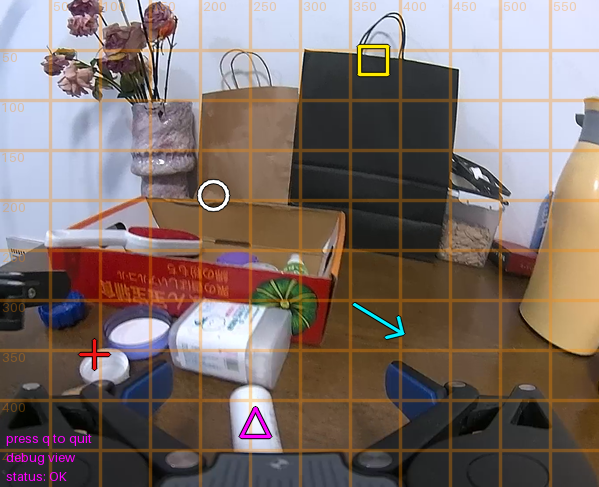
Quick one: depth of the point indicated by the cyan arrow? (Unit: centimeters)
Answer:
31.5 centimeters
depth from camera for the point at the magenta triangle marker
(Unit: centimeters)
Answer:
16.7 centimeters
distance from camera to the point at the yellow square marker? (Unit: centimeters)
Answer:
45.3 centimeters
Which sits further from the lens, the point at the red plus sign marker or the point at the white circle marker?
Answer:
the point at the white circle marker
